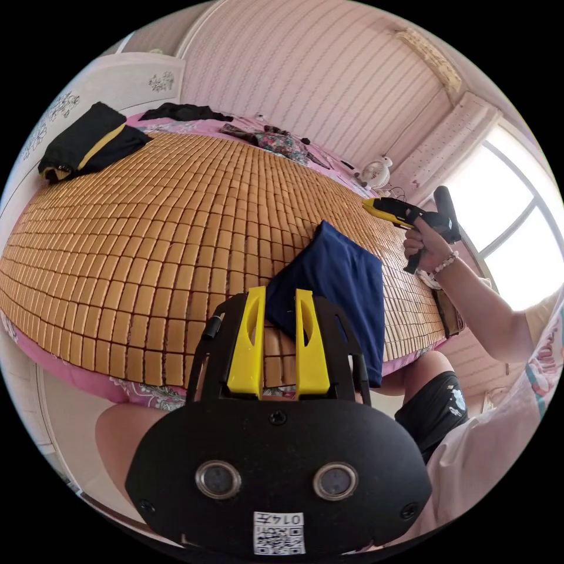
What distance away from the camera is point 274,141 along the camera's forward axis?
578 millimetres

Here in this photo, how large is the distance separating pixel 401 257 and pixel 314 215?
0.482 meters

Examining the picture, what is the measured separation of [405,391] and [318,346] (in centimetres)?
55.5

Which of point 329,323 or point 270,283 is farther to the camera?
point 270,283

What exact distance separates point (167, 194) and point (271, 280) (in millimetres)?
277

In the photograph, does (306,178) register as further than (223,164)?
Yes

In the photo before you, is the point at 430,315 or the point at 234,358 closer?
the point at 234,358

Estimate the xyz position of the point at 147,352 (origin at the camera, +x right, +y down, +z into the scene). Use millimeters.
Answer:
(-151, 72, 136)

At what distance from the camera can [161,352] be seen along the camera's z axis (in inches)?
5.67

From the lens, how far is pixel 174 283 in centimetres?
18.7

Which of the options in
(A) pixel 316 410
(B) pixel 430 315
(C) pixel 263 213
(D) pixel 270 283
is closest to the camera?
(A) pixel 316 410

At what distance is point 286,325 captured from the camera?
0.224 metres

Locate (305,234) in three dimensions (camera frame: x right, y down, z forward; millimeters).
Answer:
(46, -119, 361)

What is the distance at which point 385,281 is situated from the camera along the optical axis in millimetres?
431

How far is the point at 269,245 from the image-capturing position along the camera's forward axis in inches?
11.53

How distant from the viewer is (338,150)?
4.701 ft

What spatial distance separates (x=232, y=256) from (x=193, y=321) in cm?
11.5

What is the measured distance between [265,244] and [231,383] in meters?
0.258

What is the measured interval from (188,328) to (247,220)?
0.225m

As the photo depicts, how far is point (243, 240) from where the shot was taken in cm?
27.1

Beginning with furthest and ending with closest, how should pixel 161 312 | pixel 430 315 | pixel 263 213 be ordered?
1. pixel 430 315
2. pixel 263 213
3. pixel 161 312

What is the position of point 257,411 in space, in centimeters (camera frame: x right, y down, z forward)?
(-0.9, 4.2, 4.7)

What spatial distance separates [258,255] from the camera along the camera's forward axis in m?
0.272
